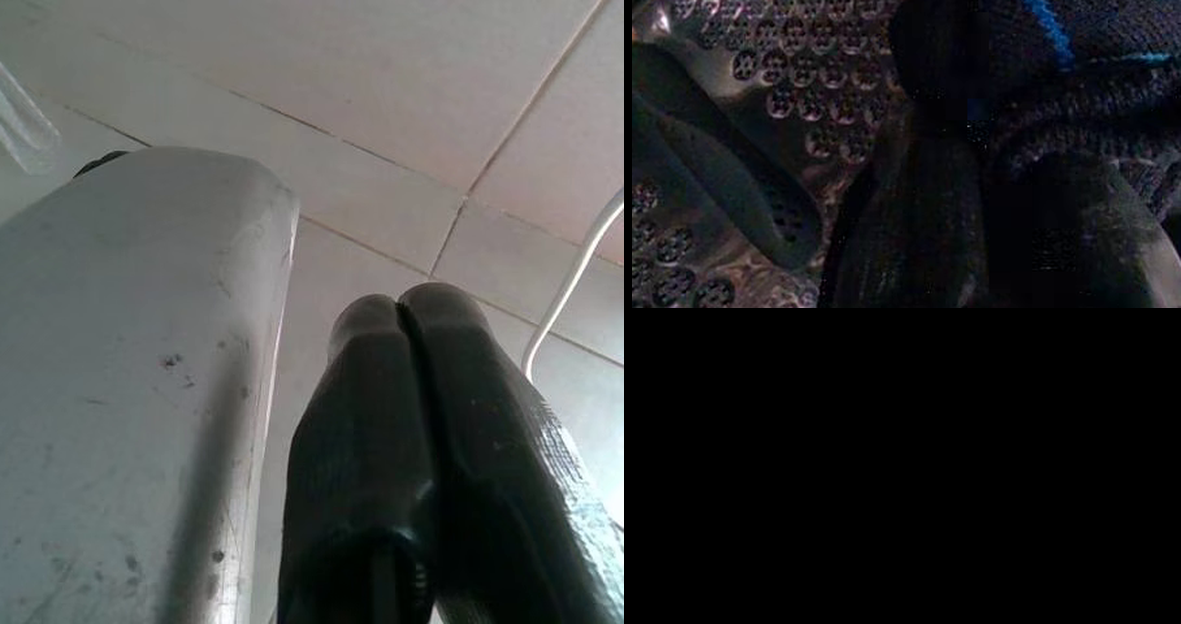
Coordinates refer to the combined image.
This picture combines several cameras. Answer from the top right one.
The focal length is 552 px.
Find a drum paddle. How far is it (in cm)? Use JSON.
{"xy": [716, 158], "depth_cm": 36.7}
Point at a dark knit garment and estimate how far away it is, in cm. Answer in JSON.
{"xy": [1069, 37], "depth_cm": 7.3}
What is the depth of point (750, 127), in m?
0.407
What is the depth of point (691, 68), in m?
0.440
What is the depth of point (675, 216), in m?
0.374
